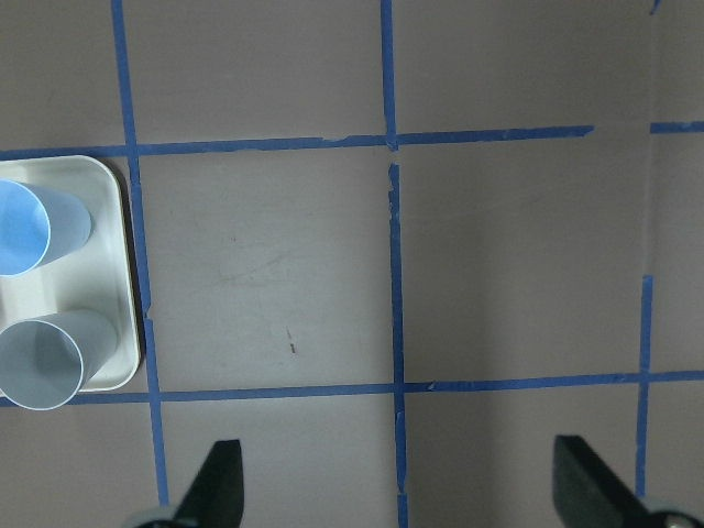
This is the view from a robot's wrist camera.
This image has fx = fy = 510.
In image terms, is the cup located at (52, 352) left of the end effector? Yep.
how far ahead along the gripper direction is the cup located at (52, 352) 30.2 centimetres.
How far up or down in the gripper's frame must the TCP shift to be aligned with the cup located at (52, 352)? Down: 5.7 centimetres.
